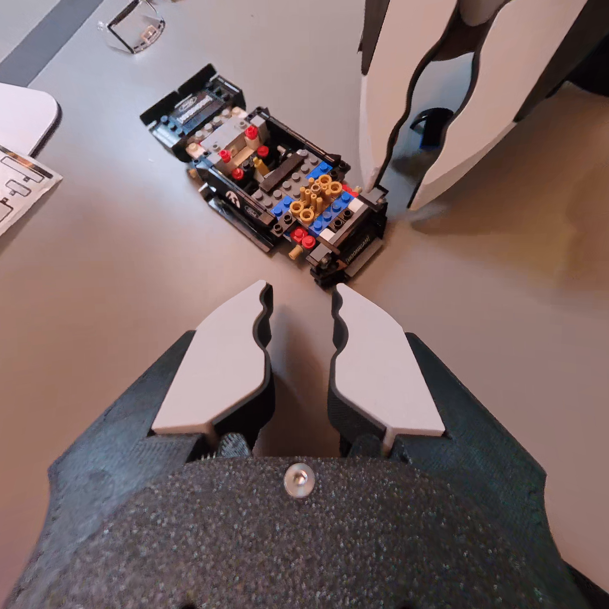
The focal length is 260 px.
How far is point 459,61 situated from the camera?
0.20 meters

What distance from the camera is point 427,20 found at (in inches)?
4.20

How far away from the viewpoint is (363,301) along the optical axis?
110 millimetres

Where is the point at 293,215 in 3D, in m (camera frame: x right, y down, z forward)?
(-0.006, -0.051, 0.146)

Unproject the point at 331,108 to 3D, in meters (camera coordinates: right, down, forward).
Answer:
(0.021, -0.153, 0.200)

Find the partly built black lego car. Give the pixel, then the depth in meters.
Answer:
(270,184), 0.153 meters

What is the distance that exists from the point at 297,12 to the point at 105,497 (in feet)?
1.17

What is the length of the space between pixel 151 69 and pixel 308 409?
1.020 feet

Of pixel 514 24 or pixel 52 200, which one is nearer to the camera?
pixel 514 24

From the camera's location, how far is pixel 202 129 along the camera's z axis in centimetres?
17.1

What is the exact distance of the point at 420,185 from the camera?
0.14 meters

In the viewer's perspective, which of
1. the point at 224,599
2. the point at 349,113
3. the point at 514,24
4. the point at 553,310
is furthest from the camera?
the point at 349,113

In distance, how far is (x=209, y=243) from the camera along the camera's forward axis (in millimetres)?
174

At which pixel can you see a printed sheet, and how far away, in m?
(16, 187), 0.187 m

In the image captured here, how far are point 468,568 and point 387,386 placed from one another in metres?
0.04

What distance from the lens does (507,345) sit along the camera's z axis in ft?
0.47

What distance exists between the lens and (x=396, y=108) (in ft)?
0.41

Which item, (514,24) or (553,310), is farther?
(553,310)

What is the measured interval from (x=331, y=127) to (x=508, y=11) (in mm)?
115
